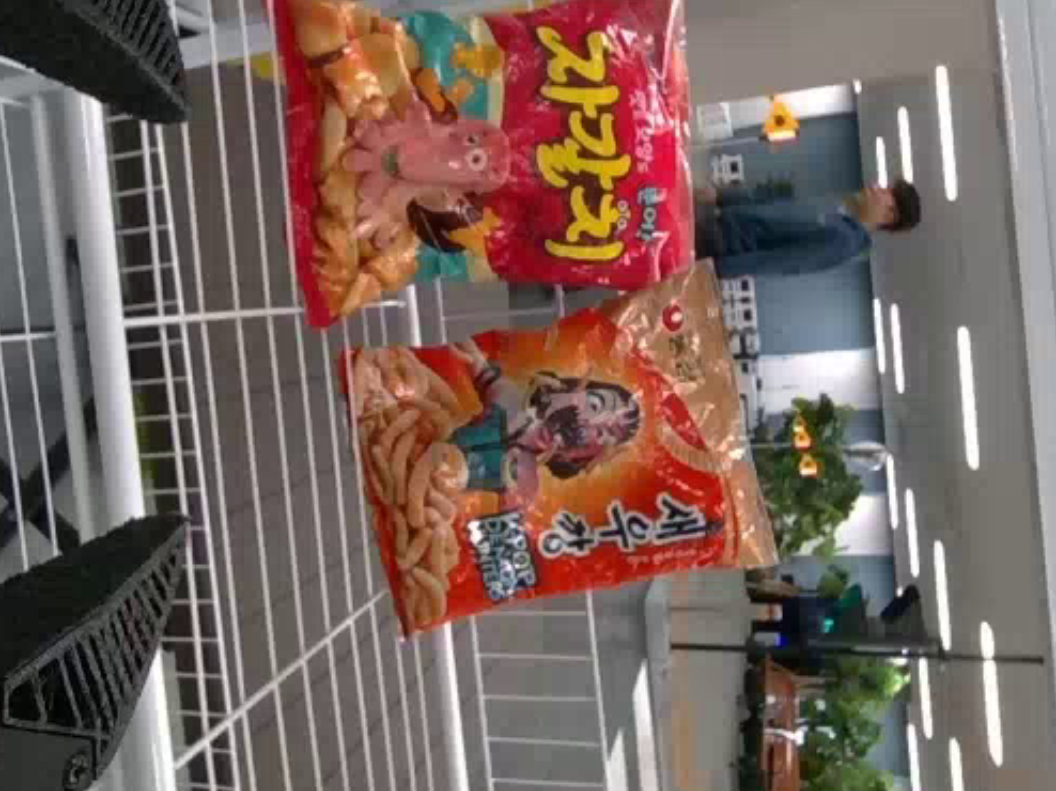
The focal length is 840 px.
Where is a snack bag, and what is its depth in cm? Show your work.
Position in the image: (567, 458)
Endpoints: (366, 495), (739, 413)
Apparent size = √((739 − 366)² + (495 − 413)²) = 382 px
Real size ≈ 20.7 cm
Depth = focal length × real size ÷ apparent size = 840 × 20.7 ÷ 382 = 45.5 cm
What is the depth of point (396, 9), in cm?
48.6
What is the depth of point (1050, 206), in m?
0.420
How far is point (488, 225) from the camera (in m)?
0.428
